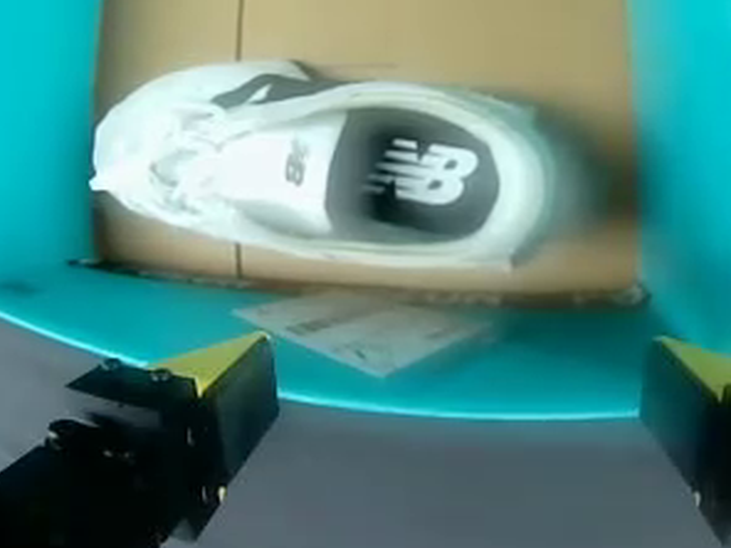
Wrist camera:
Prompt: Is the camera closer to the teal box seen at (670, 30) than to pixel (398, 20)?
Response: yes

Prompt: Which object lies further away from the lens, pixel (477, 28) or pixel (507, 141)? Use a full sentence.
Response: For pixel (477, 28) versus pixel (507, 141), the deeper object is pixel (477, 28).

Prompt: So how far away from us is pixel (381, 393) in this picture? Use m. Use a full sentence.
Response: The distance from the camera to pixel (381, 393) is 0.180m.

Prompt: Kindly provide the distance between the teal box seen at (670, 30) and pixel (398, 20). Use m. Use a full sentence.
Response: The 3D distance between the teal box seen at (670, 30) and pixel (398, 20) comes to 0.164m.

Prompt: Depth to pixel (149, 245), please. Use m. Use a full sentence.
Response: The range from the camera to pixel (149, 245) is 0.376m.

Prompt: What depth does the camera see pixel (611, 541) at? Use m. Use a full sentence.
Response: Pixel (611, 541) lies at roughly 0.323m from the camera.

